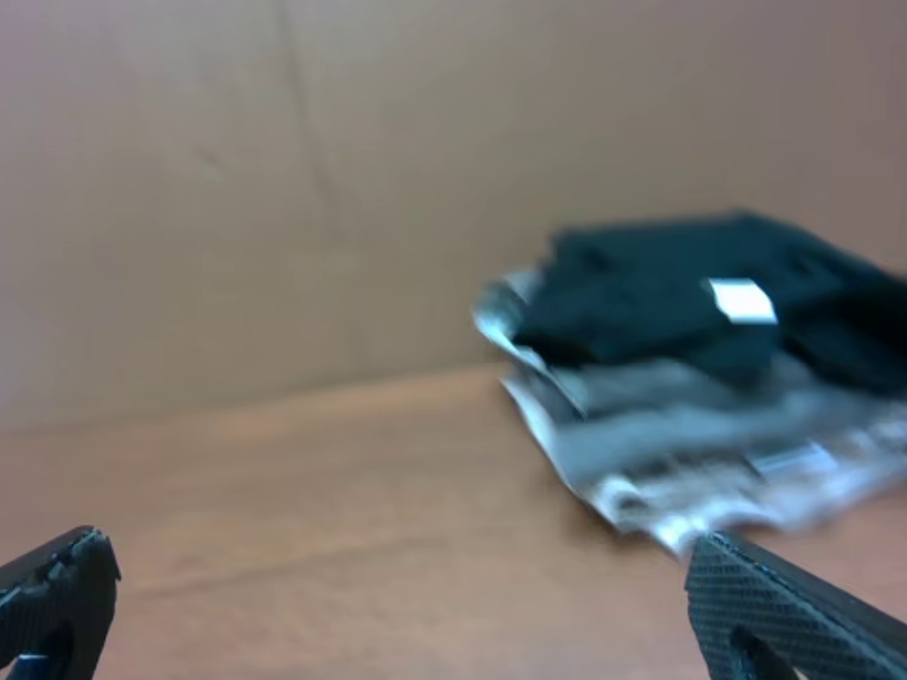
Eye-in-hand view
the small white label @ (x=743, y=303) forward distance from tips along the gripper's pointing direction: 26.6 centimeters
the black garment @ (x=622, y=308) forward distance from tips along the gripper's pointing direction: 27.8 centimeters
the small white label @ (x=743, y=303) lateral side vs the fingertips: right
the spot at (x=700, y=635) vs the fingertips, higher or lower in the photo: lower
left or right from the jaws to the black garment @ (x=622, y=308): right
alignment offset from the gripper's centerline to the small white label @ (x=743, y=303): right 20.1 centimeters and down 6.0 centimeters
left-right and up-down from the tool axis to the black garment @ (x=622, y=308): right 13.4 centimeters and down 6.9 centimeters
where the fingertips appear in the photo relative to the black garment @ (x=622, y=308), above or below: below
